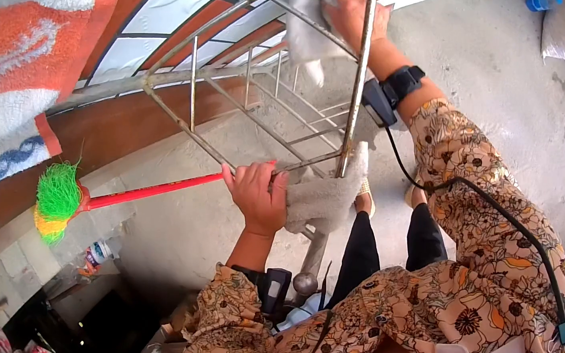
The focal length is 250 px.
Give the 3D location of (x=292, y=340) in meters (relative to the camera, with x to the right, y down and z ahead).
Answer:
(0.008, 0.194, 0.242)

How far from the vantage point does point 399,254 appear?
3.519 ft

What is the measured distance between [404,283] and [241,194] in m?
0.245

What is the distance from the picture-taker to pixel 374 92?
302 mm

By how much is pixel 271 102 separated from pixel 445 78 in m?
0.727

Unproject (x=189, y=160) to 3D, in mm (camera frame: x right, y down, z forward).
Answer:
(-517, -82, 1290)

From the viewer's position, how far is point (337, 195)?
0.322m

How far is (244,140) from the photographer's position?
1.140 m

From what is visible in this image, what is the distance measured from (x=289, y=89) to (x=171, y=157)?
0.874 m

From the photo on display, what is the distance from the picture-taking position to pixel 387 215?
1.017 m

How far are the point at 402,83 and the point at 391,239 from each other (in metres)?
0.952

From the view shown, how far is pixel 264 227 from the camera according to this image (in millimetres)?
352

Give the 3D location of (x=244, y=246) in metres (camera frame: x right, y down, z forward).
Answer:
(-0.059, 0.106, 0.358)

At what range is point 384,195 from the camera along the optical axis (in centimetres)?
99.2

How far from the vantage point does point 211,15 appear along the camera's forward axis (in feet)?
0.981

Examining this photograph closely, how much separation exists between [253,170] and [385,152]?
2.383ft

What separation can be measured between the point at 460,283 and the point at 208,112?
771mm

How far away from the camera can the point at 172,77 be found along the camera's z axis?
1.422 feet
